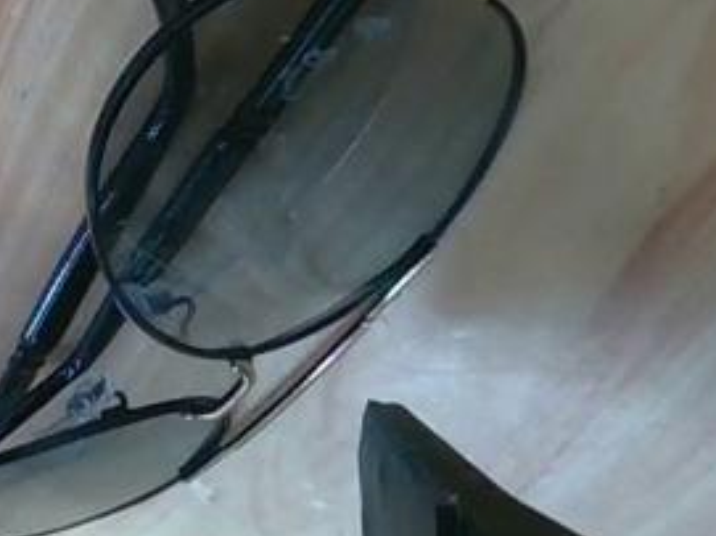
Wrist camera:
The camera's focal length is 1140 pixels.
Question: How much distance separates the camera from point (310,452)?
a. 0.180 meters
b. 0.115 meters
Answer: a

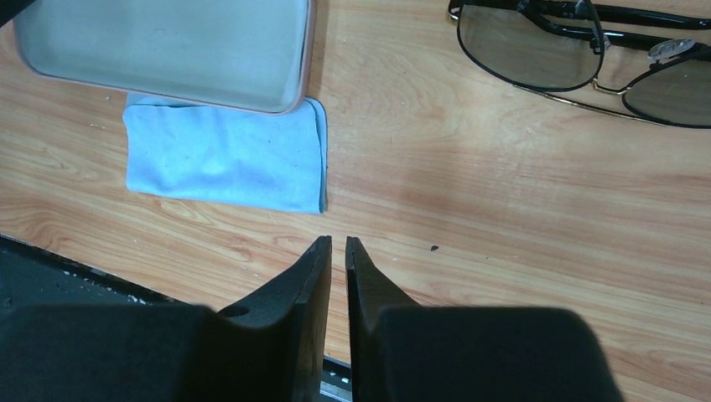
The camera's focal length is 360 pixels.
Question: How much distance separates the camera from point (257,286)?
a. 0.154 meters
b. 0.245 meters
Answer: b

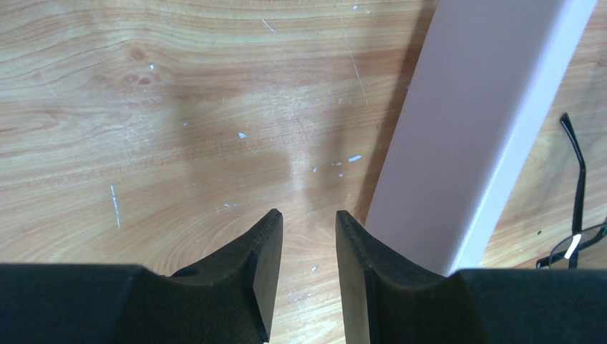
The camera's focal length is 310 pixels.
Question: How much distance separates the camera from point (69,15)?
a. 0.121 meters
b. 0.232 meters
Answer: a

